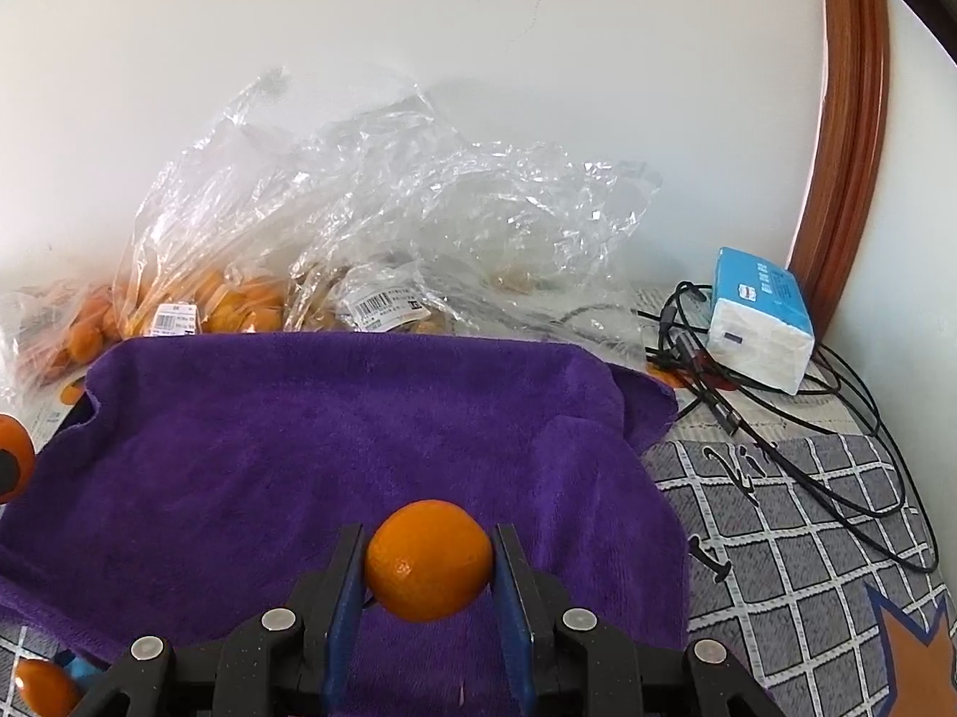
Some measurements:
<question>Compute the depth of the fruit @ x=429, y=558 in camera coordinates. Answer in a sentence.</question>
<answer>The range from the camera to the fruit @ x=429, y=558 is 9.8 centimetres.</answer>
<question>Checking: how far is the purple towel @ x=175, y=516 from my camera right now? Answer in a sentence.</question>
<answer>In this image, the depth of the purple towel @ x=175, y=516 is roughly 20.8 centimetres.</answer>
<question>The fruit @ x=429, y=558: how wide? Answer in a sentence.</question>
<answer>The fruit @ x=429, y=558 measures 3.1 centimetres across.</answer>
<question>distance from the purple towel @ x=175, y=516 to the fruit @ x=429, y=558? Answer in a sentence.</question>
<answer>The estimated distance from the fruit @ x=429, y=558 to the purple towel @ x=175, y=516 is 17.8 centimetres.</answer>
